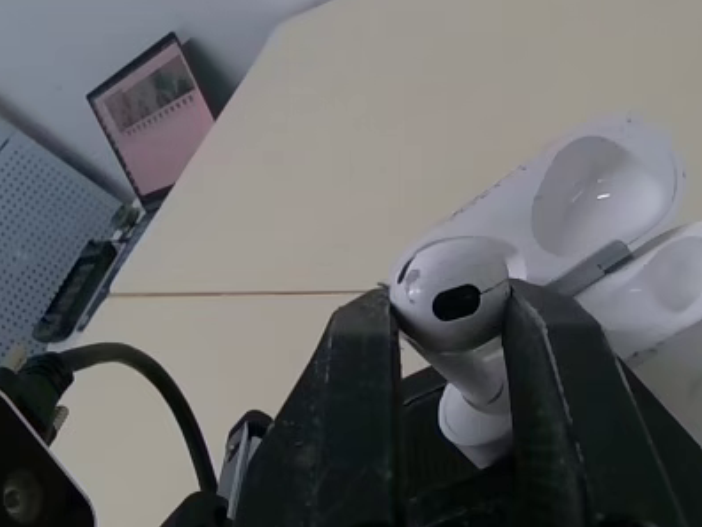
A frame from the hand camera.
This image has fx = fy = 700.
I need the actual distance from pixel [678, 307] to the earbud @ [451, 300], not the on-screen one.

1.3 in

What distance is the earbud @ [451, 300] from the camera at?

3.7 in

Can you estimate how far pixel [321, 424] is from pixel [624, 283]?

2.2 in

